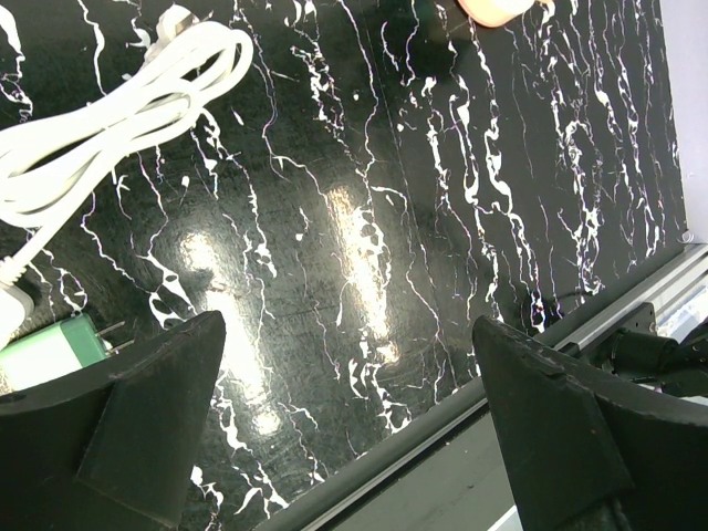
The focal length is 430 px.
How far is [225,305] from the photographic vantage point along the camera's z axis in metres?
0.306

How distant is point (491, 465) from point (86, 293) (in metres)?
0.410

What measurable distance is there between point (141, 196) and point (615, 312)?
582mm

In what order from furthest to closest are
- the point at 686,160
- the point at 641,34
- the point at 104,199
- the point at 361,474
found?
the point at 686,160
the point at 641,34
the point at 361,474
the point at 104,199

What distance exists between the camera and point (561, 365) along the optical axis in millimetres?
97

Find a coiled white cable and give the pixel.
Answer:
[100, 122]

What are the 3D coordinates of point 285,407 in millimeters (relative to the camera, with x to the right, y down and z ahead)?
(-54, 107, 333)

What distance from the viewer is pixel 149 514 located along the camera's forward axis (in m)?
0.094

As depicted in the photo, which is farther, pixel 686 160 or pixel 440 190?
pixel 686 160

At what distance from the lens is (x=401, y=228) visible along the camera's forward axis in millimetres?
383

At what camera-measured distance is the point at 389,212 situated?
0.376 m

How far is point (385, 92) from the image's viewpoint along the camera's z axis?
369 mm

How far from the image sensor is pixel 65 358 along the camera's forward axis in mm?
235

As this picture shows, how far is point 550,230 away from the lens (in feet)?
1.615

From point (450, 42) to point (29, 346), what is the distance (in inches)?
16.04

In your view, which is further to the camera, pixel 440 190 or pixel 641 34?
pixel 641 34

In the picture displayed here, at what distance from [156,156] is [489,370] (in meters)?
0.248

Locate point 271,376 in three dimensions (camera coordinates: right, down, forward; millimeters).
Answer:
(-64, 81, 326)
